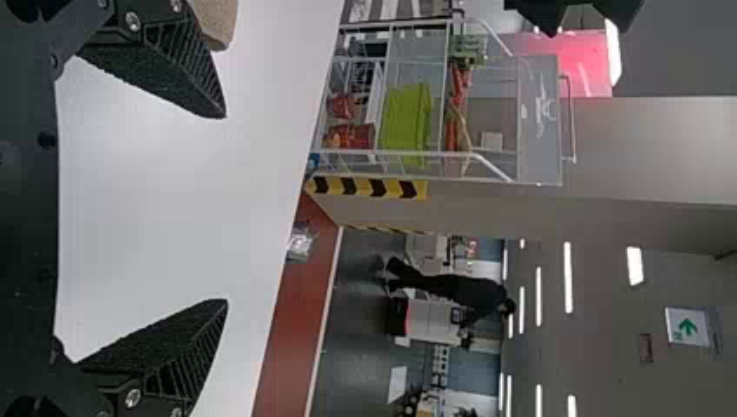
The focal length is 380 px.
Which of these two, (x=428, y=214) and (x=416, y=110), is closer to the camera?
(x=416, y=110)

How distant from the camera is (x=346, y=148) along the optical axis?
69.76 inches

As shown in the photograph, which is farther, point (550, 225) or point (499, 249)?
point (499, 249)

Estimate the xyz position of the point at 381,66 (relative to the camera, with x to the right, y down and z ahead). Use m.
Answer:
(0.048, -0.914, 2.457)

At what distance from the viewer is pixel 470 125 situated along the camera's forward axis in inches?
91.44

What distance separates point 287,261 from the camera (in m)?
2.210

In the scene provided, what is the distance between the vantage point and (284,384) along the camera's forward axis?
7.755 feet

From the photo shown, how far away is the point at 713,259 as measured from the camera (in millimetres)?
2542

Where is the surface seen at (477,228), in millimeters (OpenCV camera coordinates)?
(732, 154, 2687)

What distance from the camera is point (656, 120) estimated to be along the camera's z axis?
6.704ft

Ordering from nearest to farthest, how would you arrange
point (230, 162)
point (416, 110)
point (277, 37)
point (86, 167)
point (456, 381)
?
point (86, 167)
point (230, 162)
point (277, 37)
point (416, 110)
point (456, 381)

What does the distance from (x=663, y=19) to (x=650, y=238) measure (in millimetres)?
2814

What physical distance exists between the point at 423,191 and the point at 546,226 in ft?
2.905

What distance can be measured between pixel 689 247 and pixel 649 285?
1170mm

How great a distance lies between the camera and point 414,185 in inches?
90.73

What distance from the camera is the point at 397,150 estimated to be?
1.655m

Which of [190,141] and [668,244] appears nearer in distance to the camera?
[190,141]

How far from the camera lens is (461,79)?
1.738m

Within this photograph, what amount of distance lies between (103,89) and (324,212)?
2580 mm

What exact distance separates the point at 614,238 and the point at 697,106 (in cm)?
90.5

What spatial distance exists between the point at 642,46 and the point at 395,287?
13.606 ft

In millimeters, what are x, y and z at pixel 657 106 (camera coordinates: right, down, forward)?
(1567, -553, 2065)

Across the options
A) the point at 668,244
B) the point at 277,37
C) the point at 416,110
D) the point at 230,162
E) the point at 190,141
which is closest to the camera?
the point at 190,141
